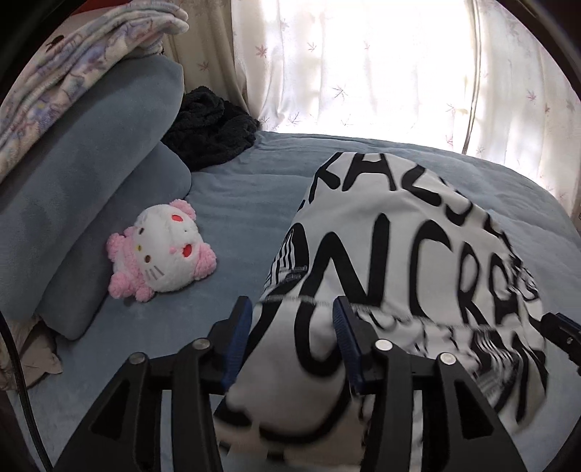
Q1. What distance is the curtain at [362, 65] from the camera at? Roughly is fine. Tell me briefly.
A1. The curtain at [362, 65] sits 733 millimeters from the camera.

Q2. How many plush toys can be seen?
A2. One plush toy

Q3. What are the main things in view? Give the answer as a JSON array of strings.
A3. ["striped fabric item", "plush toy", "crumpled dark cloth", "patterned fabric", "cushions", "curtains", "gripper fingers"]

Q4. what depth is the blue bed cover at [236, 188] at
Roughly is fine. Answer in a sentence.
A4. Seen from the camera, the blue bed cover at [236, 188] lies at a depth of 577 millimeters.

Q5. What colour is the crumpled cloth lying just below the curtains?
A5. The crumpled cloth is black.

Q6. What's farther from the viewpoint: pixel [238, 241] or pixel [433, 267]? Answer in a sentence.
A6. Between pixel [238, 241] and pixel [433, 267], the one lying at greater depth is pixel [238, 241].

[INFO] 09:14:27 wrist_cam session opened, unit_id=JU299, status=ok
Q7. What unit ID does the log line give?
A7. JU299

